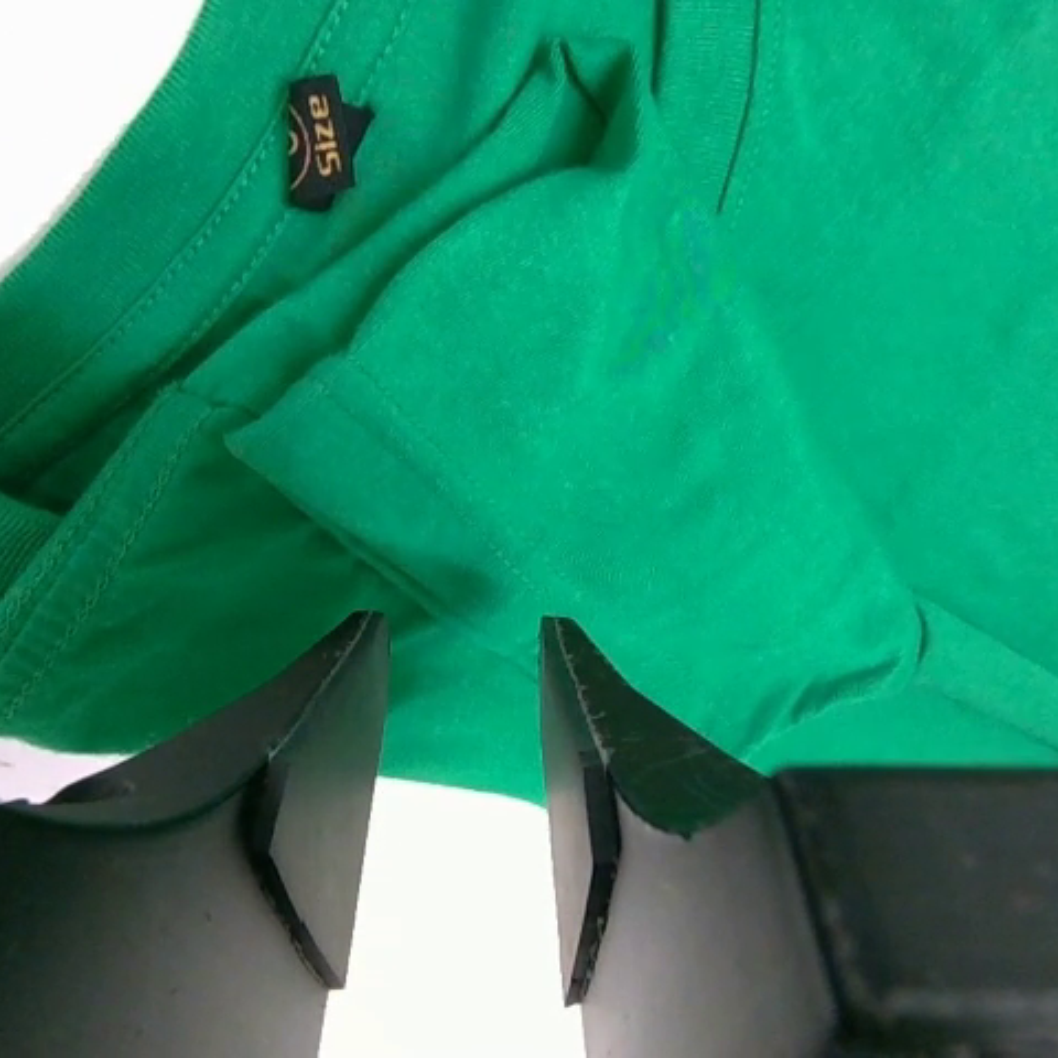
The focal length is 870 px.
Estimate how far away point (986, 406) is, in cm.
21.5
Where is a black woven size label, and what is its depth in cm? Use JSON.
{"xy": [325, 146], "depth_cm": 12.8}
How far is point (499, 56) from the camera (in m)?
0.14
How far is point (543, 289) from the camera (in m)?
0.14
